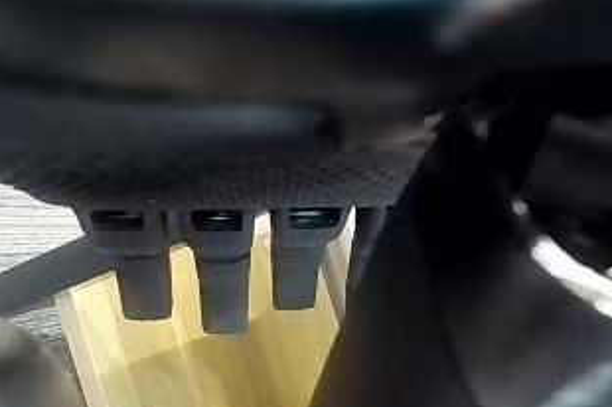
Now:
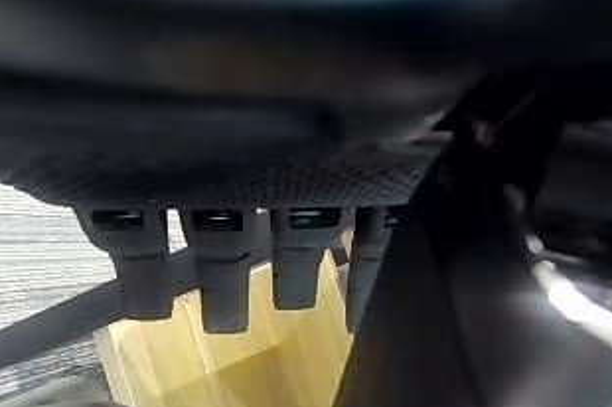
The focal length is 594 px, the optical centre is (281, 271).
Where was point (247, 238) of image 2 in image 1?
on the gripper
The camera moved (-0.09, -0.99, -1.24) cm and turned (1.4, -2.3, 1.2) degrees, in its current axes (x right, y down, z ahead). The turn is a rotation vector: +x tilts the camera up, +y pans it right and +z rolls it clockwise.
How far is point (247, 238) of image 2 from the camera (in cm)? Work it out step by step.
Same point in image 1: it moves with the camera, so can't triangulate
Estimated depth ~ 13.0 cm
